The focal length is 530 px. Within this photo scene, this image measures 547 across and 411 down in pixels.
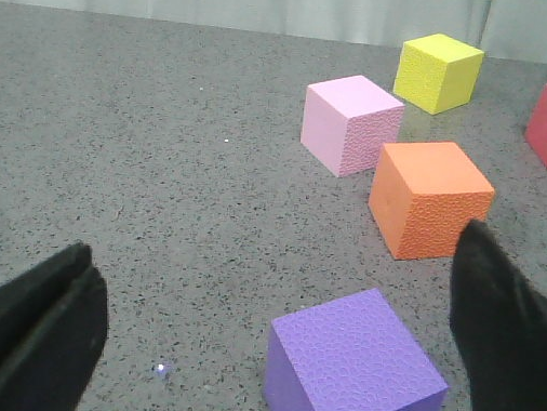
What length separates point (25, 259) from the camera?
35.2cm

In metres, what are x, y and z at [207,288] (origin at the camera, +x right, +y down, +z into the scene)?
(-0.042, 0.052, 0.344)

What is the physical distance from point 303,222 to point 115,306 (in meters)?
0.146

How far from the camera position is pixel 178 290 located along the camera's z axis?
1.118 ft

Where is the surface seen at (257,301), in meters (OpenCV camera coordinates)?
(-0.010, 0.060, 0.338)

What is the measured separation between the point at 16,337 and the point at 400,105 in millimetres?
398

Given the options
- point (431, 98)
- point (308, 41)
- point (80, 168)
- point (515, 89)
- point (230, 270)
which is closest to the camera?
point (230, 270)

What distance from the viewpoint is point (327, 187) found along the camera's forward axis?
437mm

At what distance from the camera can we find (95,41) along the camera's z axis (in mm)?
628

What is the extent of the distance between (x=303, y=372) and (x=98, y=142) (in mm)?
310

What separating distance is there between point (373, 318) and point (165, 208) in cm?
19.9

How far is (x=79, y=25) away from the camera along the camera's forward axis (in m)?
0.662

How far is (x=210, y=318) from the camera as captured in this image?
1.067 feet

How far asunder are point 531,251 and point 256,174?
0.221m

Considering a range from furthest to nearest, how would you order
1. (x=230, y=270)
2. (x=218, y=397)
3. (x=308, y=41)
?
(x=308, y=41)
(x=230, y=270)
(x=218, y=397)

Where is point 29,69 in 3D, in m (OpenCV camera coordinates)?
(-0.254, -0.142, 0.559)

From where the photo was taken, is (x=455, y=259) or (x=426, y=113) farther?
(x=426, y=113)

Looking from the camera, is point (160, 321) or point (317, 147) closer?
point (160, 321)

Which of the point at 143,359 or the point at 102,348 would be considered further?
the point at 143,359

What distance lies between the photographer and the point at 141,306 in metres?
0.329

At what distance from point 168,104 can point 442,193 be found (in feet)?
0.973

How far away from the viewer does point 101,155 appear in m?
0.449

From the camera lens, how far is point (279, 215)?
405 millimetres
